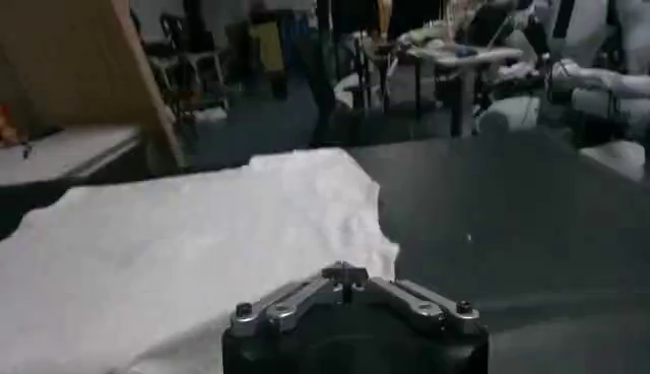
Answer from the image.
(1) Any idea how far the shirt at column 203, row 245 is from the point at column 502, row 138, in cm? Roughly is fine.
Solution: 58 cm
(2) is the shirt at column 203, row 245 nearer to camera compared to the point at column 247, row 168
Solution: Yes
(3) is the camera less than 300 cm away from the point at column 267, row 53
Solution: No
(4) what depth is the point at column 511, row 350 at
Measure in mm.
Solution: 266 mm
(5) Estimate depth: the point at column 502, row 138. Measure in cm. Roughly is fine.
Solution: 65 cm
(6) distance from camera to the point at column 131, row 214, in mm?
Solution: 551 mm
